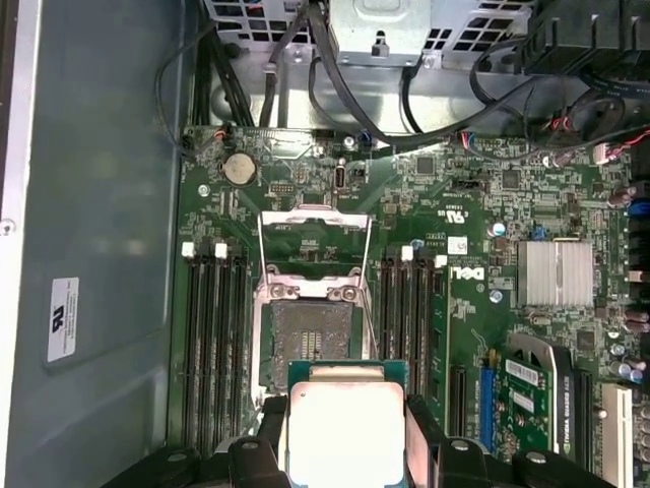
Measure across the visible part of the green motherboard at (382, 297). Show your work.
Actual size ≈ 29.7 cm
Opposite edges: (173, 287), (622, 309)
Size in pixels = sqrt((622 - 173)^2 + (309 - 287)^2) = 450 px
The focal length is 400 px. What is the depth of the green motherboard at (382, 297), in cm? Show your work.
Depth = focal length * actual size / size in pixels = 400 * 29.7 / 450 = 26.4 cm
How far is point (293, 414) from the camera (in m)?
0.146
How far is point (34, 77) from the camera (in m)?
0.117
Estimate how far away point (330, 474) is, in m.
0.147
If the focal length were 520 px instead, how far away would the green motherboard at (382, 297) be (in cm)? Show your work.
Depth = focal length * actual size / size in pixels = 520 * 29.7 / 450 = 34.3 cm
